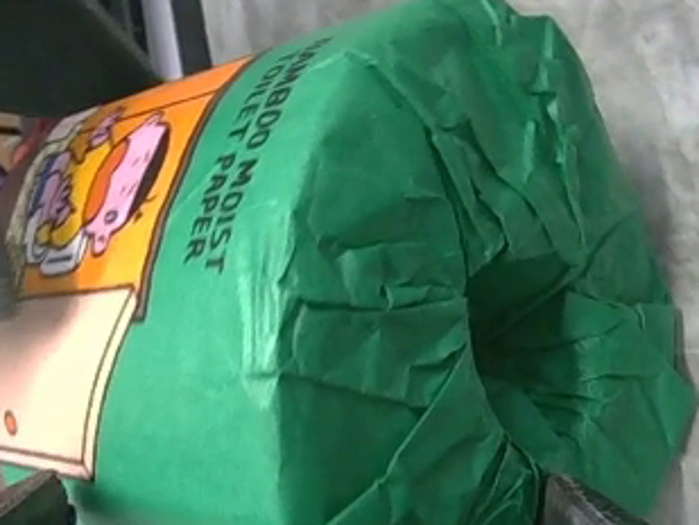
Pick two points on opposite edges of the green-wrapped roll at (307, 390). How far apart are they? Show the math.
Actual size ~ 11.2 cm
Edges: (64, 473), (657, 271)
Size in the image = sqrt((657 - 64)**2 + (473 - 271)**2) = 626 px
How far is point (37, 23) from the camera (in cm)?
19.8
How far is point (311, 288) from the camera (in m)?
0.11
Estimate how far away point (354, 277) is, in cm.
11.4
